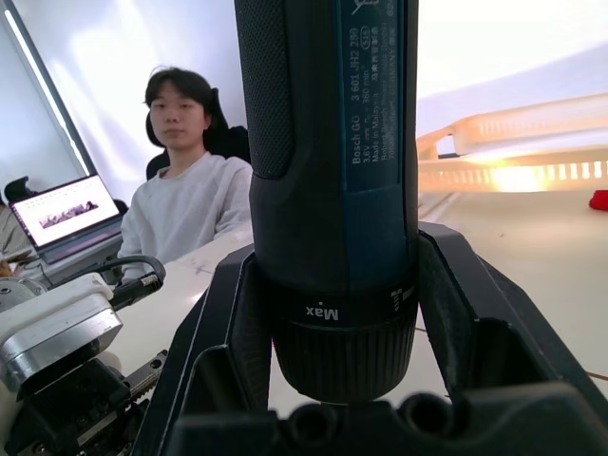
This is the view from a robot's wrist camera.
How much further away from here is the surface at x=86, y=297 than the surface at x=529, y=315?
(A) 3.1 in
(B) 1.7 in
(A) 3.1 in
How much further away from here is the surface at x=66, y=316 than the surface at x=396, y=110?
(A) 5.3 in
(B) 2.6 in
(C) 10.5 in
(B) 2.6 in
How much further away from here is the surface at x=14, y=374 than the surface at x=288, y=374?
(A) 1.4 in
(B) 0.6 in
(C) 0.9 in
(A) 1.4 in
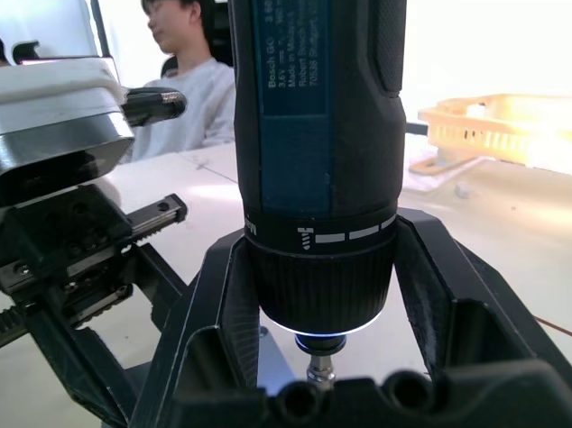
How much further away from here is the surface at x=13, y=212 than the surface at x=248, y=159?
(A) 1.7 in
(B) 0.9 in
(A) 1.7 in
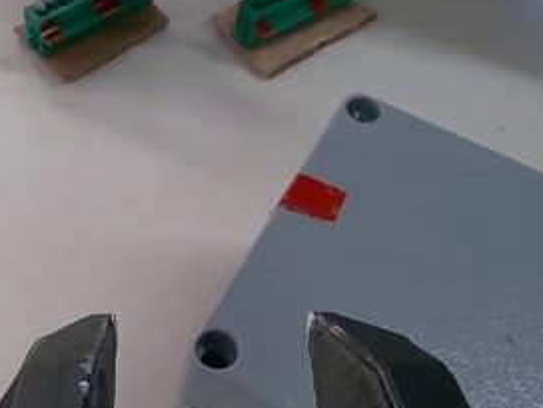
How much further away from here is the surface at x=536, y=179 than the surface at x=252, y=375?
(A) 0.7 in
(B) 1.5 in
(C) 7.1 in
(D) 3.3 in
(B) 1.5 in
